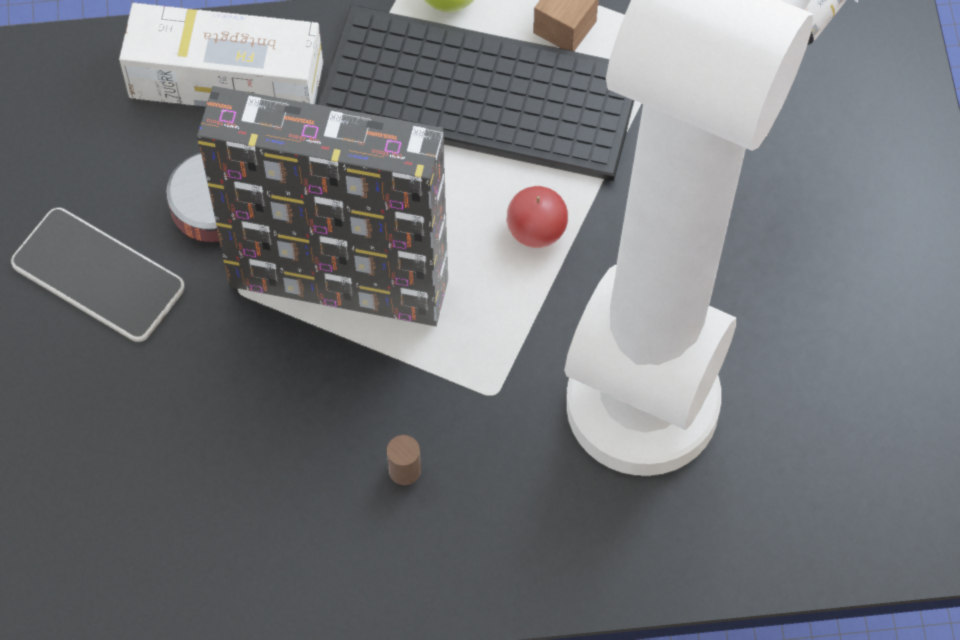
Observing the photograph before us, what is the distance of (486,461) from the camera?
2180mm

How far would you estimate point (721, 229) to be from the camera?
6.185 ft

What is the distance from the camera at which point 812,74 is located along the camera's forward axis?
93.11 inches

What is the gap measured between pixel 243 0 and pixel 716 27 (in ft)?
5.218

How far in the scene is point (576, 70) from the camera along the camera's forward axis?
7.700ft

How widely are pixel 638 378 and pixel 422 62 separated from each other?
0.473 meters

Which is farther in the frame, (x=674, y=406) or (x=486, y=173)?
(x=486, y=173)

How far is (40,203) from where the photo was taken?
2303 mm

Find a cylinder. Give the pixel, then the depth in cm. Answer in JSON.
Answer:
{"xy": [404, 460], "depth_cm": 213.1}

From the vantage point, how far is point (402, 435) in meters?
2.142

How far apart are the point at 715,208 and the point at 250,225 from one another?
1.594 ft

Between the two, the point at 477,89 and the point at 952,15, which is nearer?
the point at 477,89

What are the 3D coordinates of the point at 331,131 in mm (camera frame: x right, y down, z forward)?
(-125, -159, 2010)

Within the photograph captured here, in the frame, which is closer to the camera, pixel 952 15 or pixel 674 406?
pixel 674 406

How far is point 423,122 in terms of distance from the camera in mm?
2321

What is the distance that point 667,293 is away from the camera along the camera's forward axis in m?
1.939

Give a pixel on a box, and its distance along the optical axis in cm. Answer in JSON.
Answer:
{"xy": [328, 204], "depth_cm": 206.9}

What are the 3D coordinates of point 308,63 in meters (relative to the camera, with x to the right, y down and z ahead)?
(-0.165, -0.247, 2.288)

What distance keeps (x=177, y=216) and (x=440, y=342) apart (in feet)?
0.914
